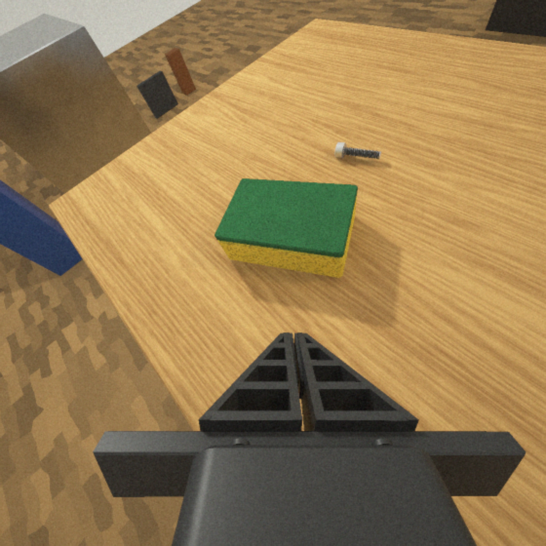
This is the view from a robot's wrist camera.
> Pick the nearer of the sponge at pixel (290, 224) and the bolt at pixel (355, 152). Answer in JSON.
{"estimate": "sponge"}
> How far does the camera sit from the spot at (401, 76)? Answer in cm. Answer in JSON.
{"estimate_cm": 33.2}
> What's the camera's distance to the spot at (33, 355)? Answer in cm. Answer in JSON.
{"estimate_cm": 133.7}
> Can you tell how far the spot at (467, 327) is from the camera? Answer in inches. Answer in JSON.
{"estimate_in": 7.0}
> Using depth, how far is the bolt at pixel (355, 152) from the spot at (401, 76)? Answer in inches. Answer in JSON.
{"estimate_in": 6.4}
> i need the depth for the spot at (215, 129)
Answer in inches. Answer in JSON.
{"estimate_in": 14.1}
